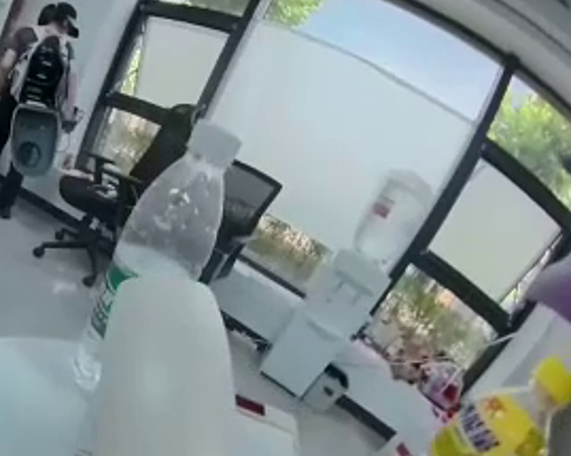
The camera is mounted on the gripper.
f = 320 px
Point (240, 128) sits two hundred forty-four centimetres from the camera.
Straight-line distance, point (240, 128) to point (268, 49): sixty-three centimetres.
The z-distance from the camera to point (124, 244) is twenty centimetres.
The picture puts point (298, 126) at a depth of two hundred forty centimetres.
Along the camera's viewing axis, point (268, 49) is two hundred forty-two centimetres out.
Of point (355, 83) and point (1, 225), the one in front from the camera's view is point (1, 225).
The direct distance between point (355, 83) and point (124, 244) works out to two hundred forty-seven centimetres.
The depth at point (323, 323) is one hundred seventy-seven centimetres.
